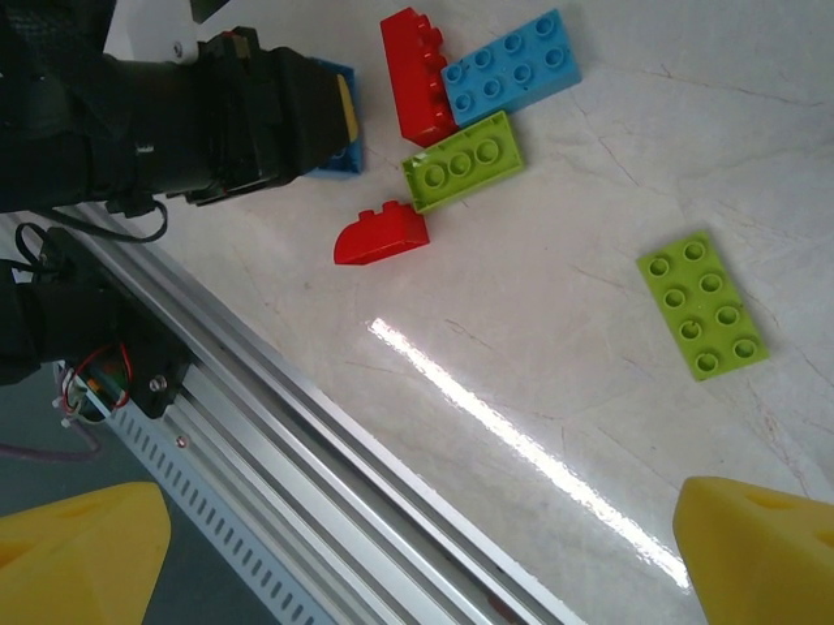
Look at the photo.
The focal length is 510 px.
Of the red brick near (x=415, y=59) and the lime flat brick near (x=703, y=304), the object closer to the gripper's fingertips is the lime flat brick.
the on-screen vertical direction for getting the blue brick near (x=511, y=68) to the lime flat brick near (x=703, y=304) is down
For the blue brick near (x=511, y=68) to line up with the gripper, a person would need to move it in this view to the left.
